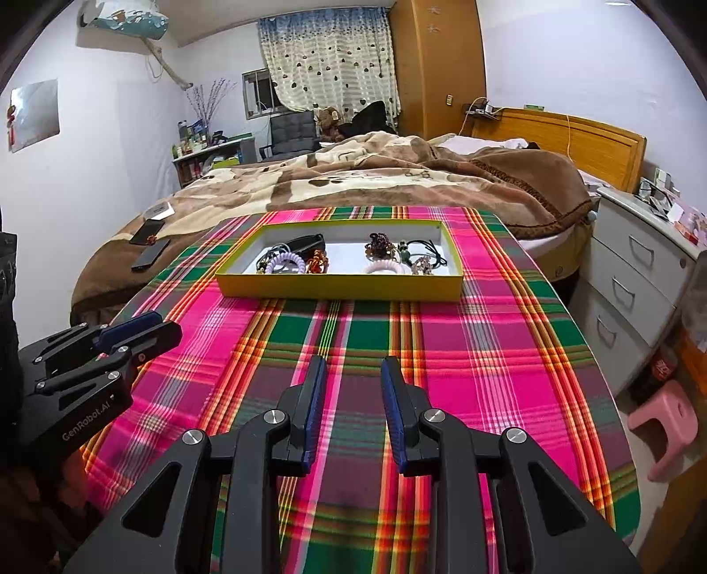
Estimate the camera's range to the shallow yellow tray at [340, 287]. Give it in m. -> approximately 0.280 meters
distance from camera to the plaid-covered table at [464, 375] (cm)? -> approximately 20.0 centimeters
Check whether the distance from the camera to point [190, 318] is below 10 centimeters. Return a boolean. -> false
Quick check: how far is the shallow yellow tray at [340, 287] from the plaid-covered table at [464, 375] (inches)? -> approximately 5.9 inches
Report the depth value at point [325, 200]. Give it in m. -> approximately 0.776 meters
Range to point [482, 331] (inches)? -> approximately 9.3 inches
